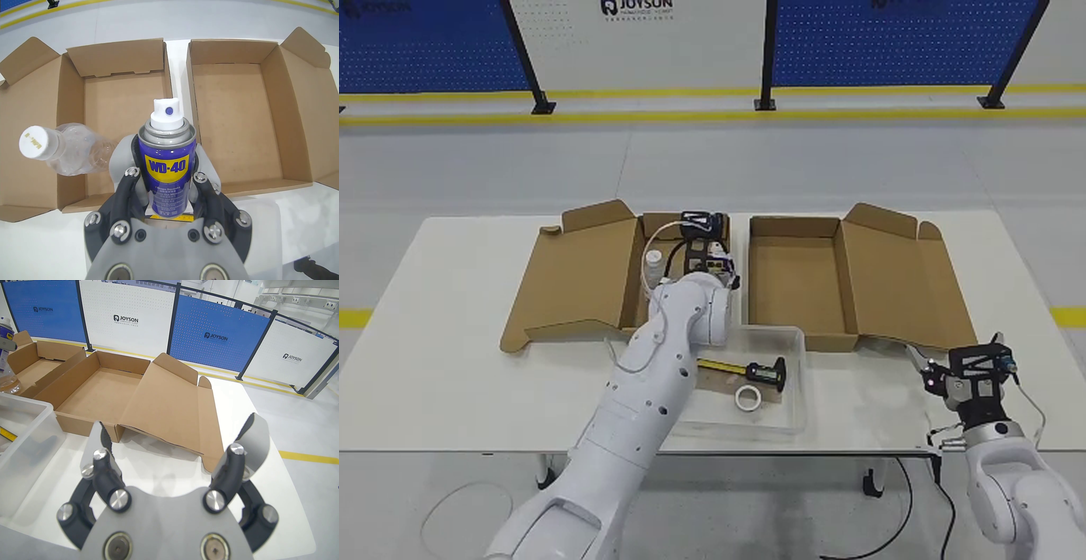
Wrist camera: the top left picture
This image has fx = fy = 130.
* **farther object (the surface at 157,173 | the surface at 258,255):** surface at 258,255
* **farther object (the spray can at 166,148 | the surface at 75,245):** surface at 75,245
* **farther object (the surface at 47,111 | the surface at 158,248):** surface at 47,111
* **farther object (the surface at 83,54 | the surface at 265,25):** surface at 265,25
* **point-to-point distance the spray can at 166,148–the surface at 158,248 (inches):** 2
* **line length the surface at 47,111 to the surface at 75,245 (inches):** 11
